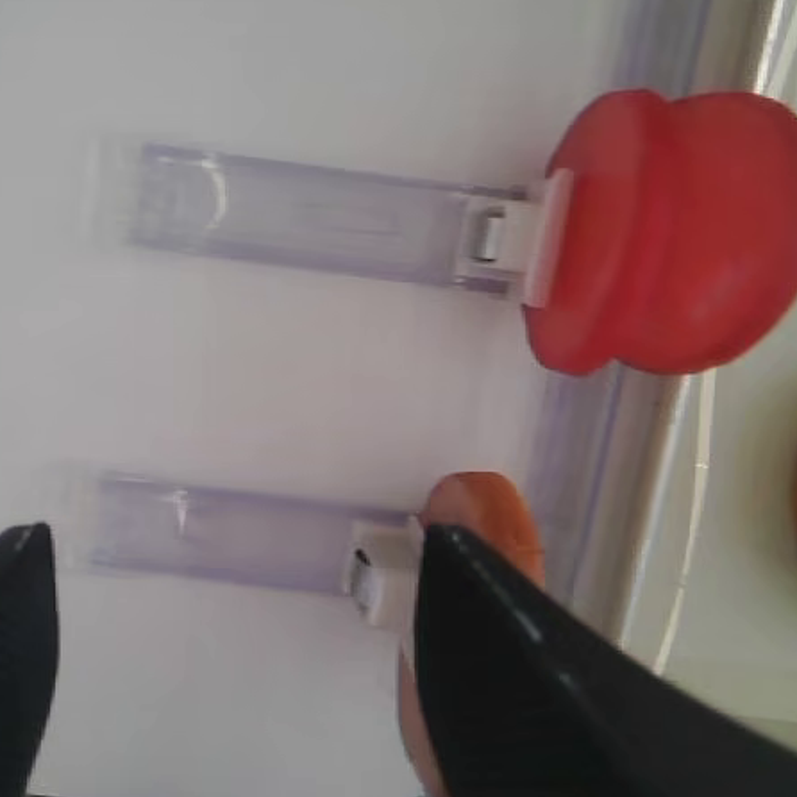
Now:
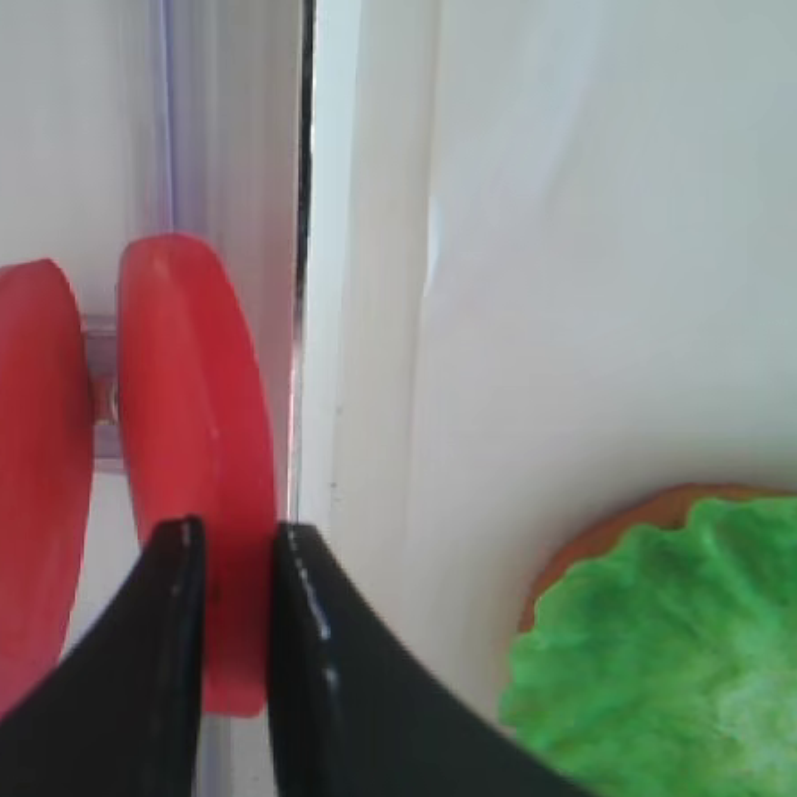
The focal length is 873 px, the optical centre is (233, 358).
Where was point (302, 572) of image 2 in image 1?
on the gripper
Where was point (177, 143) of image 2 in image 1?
[630, 79]
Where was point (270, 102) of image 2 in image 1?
[692, 61]
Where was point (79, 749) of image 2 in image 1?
on the gripper
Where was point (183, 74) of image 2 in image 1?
[643, 37]
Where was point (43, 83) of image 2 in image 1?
[557, 32]
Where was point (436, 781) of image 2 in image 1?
on the gripper
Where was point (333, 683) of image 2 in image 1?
on the gripper
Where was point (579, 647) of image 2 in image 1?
out of view
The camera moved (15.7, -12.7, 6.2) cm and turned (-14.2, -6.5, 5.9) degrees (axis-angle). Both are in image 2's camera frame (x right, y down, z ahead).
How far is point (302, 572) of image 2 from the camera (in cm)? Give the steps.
In image 1: it moves with the camera, so can't triangulate
Depth ~ 9.9 cm
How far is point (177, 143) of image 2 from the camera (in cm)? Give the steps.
In image 1: (630, 79)
Lens distortion: small
Without the rotation = (630, 79) rotated by (14.2, 6.5, -5.9) degrees = (771, -271)
Disparity in x = 771 - 177 = 594 px
Pixels from centre = 771 - 233 = 538 px
Depth = (focal length * move right - pixels from centre * move ahead) / disparity = (873 * 15.7 - 538 * 6.2) / 594 = (13706.1 - 3335.6) / 594 = 10370.5 / 594 = 17.5 cm
